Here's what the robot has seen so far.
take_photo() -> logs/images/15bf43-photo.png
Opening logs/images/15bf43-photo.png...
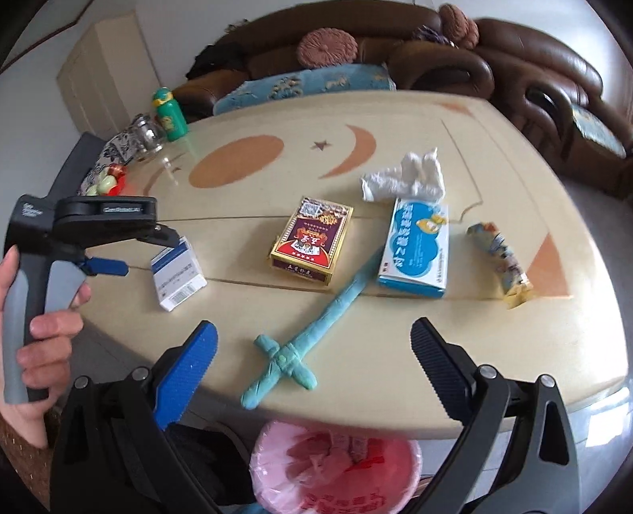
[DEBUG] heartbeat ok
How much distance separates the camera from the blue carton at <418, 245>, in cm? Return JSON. {"value_cm": 21.9}
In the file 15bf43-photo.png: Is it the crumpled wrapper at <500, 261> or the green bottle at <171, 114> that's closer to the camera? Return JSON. {"value": "crumpled wrapper"}
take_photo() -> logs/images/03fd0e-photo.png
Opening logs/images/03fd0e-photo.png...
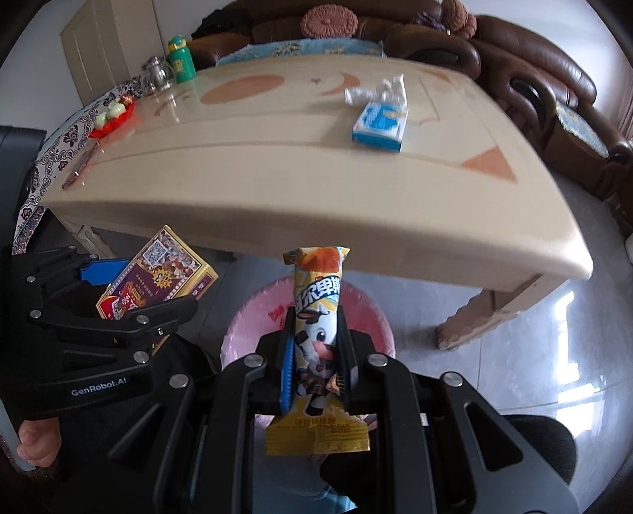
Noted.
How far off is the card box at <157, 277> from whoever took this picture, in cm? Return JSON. {"value_cm": 14.1}
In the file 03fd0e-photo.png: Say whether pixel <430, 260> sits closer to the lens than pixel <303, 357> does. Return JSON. {"value": false}
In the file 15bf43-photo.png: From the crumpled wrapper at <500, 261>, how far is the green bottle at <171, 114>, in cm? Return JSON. {"value_cm": 92.9}
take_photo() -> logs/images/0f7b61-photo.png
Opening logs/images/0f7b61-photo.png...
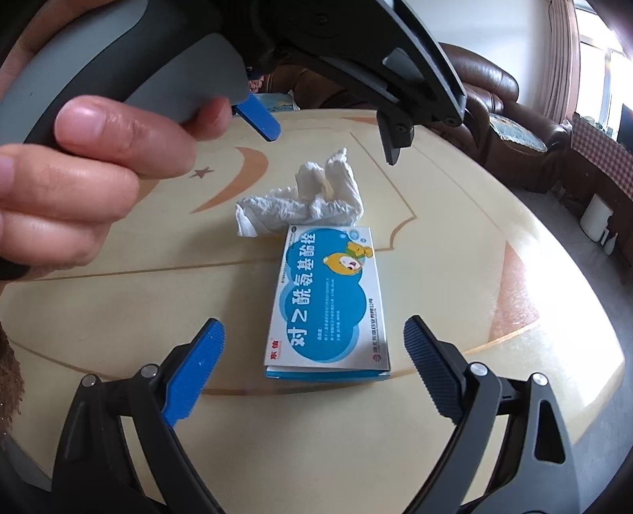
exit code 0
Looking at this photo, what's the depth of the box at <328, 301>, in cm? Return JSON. {"value_cm": 13.5}
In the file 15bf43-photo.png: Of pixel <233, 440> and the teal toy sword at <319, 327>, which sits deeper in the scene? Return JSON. {"value": "pixel <233, 440>"}
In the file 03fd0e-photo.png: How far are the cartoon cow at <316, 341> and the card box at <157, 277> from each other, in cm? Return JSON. {"value_cm": 11.9}
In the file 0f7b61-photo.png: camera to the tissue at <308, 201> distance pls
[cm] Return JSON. {"value_cm": 18.6}
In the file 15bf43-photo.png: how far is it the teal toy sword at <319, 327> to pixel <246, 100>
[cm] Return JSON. {"value_cm": 126.8}
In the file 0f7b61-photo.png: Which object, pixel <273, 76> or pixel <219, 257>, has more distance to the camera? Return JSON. {"value": "pixel <273, 76>"}
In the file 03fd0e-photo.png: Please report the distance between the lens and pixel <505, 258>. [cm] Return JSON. {"value_cm": 20.3}
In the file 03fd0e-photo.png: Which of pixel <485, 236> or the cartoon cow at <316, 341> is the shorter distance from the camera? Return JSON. {"value": "cartoon cow at <316, 341>"}
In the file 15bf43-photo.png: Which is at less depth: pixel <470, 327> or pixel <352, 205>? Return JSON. {"value": "pixel <470, 327>"}
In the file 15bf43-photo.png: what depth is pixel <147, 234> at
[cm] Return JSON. {"value_cm": 16.9}
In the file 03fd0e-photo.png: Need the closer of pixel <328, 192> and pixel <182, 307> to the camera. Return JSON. {"value": "pixel <182, 307>"}
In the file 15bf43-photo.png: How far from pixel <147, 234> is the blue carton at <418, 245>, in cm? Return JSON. {"value_cm": 24.2}
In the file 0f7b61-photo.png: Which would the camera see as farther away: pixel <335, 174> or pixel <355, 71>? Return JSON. {"value": "pixel <335, 174>"}
